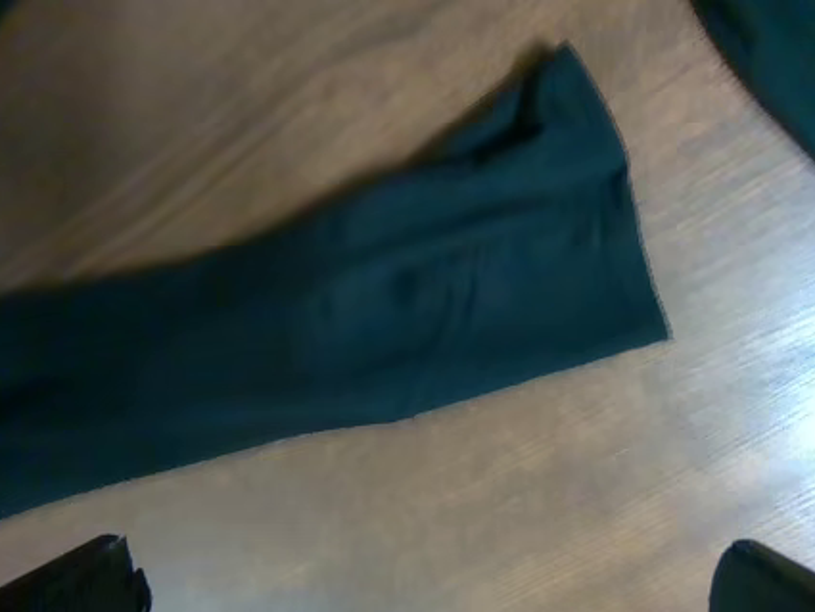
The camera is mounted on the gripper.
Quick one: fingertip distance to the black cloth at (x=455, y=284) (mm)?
183 millimeters.
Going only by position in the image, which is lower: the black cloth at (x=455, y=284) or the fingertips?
The fingertips.
